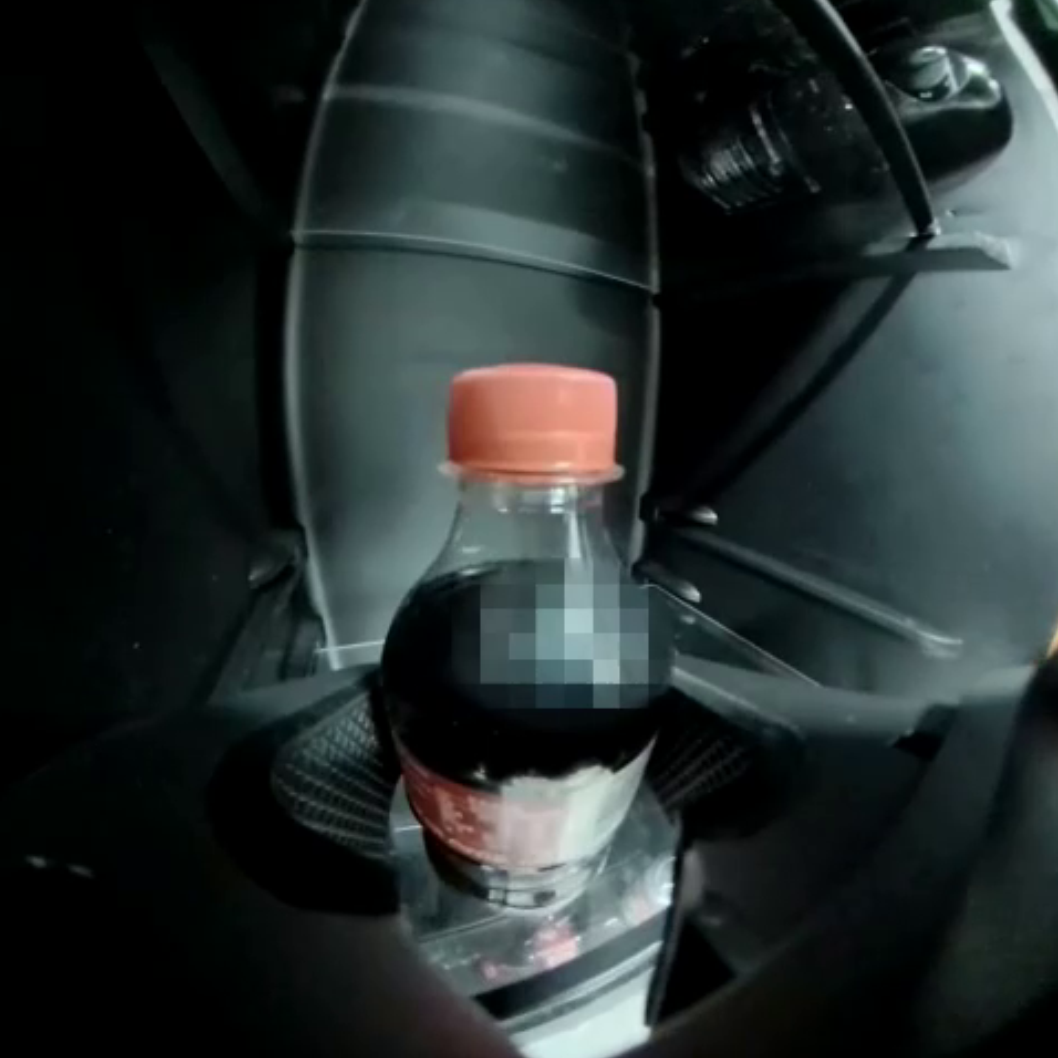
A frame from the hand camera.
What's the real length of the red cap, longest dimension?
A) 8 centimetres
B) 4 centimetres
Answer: B) 4 centimetres
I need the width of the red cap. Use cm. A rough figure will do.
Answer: 3 centimetres
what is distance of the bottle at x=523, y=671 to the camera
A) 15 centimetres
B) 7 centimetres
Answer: B) 7 centimetres
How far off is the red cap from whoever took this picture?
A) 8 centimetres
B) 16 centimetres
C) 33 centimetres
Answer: A) 8 centimetres
